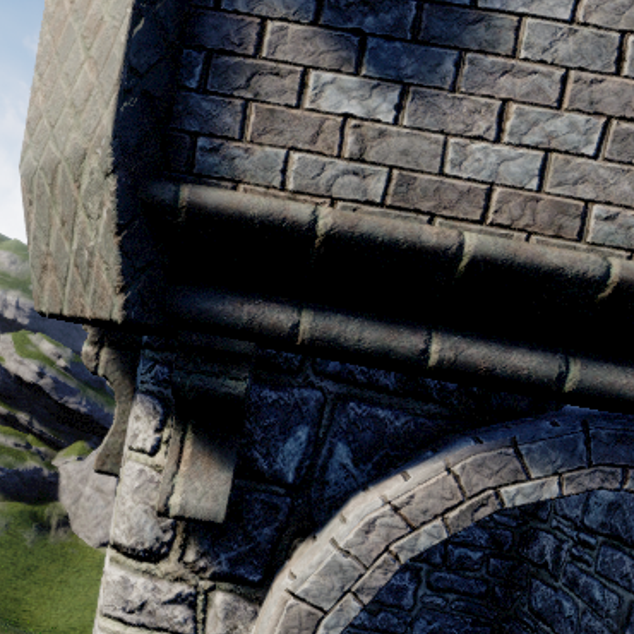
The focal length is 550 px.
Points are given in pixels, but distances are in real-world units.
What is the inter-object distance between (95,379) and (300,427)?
195 ft

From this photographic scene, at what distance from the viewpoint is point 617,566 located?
4884mm

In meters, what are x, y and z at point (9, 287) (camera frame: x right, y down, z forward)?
(-42.53, -3.99, 72.79)

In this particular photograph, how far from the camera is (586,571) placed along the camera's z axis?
5254mm

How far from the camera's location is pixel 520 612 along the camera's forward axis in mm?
6124

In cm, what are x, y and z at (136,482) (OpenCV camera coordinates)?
(-89, 81, 250)

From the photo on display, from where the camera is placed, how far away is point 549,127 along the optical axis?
7.48ft

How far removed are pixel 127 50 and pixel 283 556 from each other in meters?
2.18

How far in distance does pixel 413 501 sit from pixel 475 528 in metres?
4.78

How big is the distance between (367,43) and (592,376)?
1513mm

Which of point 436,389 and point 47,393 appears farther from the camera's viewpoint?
point 47,393

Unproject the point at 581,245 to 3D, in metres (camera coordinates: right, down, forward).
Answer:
(0.96, -0.24, 2.24)

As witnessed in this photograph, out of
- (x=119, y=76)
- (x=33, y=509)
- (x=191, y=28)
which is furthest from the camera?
(x=33, y=509)

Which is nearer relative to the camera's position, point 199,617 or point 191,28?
point 191,28

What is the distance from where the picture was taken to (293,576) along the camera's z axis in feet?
7.41

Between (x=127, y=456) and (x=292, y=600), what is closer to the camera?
(x=292, y=600)

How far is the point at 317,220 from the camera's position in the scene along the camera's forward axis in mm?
2116

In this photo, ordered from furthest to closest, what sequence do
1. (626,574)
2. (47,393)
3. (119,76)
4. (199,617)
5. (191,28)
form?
(47,393), (626,574), (199,617), (191,28), (119,76)

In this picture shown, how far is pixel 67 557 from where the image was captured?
42129 millimetres

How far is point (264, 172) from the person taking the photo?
85.9 inches

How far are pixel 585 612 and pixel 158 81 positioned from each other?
5.64 m

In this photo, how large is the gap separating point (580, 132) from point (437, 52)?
600mm

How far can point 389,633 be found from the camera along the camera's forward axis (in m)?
6.29
